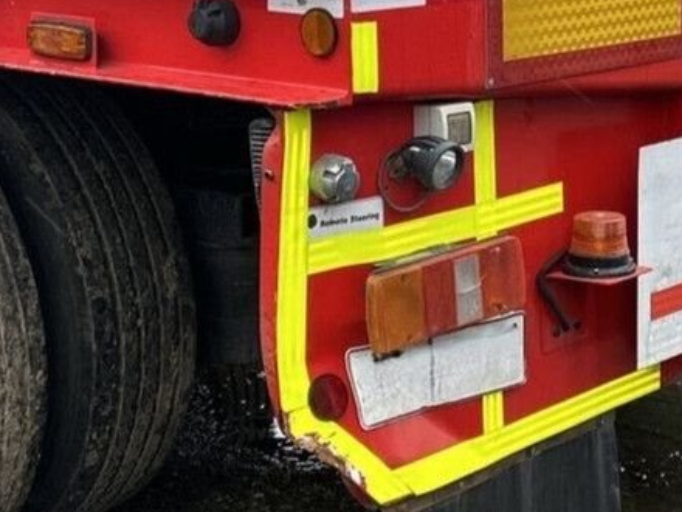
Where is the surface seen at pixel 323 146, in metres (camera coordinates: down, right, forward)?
(-0.16, -0.03, 2.47)

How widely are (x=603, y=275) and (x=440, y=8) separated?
2.00 ft

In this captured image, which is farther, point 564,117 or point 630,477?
point 630,477

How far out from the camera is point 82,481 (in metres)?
3.35

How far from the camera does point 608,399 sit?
300 centimetres

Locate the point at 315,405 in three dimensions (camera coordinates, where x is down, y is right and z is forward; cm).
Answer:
(22, -4, 256)

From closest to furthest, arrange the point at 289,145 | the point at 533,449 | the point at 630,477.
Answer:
the point at 289,145
the point at 533,449
the point at 630,477

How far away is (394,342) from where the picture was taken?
2575 millimetres

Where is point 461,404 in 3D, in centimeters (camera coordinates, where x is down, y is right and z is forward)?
(24, 20, 275)

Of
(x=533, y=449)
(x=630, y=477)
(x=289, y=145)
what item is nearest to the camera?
(x=289, y=145)

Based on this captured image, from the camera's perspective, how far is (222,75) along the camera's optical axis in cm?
252

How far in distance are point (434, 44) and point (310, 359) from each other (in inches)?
20.0

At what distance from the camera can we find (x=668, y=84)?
9.29 feet

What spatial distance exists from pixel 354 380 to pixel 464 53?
53 centimetres

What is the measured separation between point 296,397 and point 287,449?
167 cm

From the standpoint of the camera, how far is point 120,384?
3.25m

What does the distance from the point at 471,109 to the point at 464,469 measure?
1.96 ft

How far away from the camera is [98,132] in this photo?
128 inches

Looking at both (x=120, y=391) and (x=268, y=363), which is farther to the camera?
(x=120, y=391)

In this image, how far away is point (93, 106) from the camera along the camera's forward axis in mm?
3306

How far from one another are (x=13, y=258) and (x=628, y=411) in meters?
1.89

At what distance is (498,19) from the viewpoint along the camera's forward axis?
99.4 inches

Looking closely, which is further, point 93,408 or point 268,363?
point 93,408
